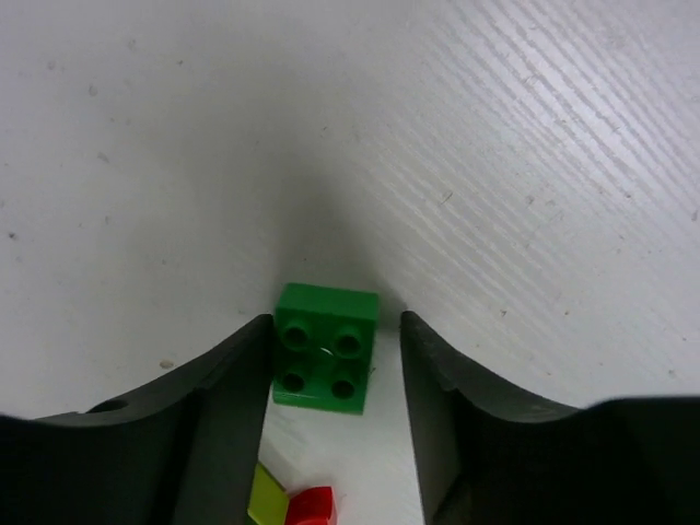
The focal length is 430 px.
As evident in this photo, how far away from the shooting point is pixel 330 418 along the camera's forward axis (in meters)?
0.168

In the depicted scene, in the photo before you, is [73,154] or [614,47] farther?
[73,154]

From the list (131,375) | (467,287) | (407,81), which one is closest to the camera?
(407,81)

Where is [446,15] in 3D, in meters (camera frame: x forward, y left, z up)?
(0.115, -0.025, 0.067)

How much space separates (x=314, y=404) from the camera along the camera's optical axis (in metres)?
0.142

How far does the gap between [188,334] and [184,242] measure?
0.036 metres

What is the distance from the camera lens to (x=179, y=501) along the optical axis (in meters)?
0.067

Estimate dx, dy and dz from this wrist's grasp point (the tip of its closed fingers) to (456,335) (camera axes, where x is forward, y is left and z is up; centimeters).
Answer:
(0.1, -4.1, -0.5)

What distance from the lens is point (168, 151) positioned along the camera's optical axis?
0.441 ft

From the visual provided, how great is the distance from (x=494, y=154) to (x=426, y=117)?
0.023 m

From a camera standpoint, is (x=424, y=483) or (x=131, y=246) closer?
(x=424, y=483)

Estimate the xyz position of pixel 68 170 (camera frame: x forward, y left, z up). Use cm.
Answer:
(13.9, 9.3, 3.1)

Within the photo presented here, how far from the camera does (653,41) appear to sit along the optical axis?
11.3cm

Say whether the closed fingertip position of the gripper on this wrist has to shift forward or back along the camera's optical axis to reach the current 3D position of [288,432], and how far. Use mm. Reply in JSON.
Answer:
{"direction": "forward", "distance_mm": 23}

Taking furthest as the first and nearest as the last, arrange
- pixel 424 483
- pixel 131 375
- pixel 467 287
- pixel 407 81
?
pixel 131 375, pixel 467 287, pixel 407 81, pixel 424 483

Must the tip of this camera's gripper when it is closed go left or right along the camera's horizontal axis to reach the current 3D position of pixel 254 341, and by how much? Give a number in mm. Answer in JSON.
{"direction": "left", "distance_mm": 21}

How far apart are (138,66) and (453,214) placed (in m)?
0.104

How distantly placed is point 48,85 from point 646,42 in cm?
17.1

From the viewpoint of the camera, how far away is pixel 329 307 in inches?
5.26

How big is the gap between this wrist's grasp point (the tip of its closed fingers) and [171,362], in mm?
68

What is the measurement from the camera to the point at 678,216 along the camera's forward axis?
0.129 m

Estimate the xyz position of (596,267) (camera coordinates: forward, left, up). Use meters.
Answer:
(0.137, -0.078, -0.001)

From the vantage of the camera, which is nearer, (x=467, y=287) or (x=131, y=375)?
(x=467, y=287)

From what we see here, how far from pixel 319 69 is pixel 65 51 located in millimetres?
76

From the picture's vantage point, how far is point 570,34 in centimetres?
11.4

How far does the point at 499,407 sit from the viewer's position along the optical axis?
0.068m

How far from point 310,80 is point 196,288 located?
8.0 cm
